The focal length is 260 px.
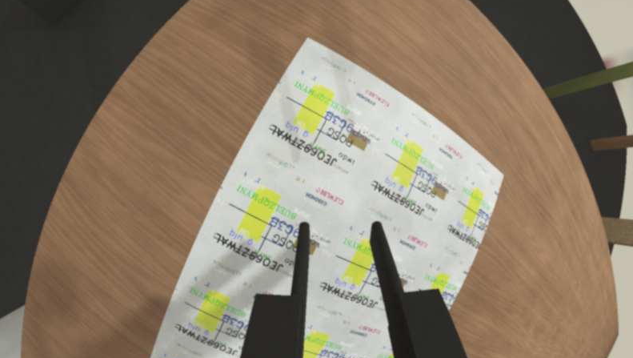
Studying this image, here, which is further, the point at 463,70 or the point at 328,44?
the point at 463,70

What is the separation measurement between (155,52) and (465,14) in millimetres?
282

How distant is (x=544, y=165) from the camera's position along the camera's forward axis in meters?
0.22

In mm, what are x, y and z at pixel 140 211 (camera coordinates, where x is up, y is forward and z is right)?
(-22, 142, -115)

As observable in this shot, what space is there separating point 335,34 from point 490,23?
0.635 ft

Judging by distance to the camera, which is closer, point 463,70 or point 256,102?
point 256,102

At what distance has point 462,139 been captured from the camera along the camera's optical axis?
0.19m

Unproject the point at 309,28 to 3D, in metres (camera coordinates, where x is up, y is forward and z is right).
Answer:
(0.108, 0.166, -0.005)

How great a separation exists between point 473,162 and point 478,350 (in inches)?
8.05

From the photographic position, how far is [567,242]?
238 mm

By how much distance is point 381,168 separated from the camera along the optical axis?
175mm

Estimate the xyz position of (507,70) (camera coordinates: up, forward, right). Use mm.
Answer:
(114, 209, 205)

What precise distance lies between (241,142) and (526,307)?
14.11 inches

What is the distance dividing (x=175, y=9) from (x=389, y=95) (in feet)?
4.23

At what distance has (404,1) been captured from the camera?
0.18m

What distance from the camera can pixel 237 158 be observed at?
156 millimetres

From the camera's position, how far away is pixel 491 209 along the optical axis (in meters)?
0.20

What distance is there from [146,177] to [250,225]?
0.08 meters

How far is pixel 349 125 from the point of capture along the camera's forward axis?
171 mm

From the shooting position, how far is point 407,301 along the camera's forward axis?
76 mm
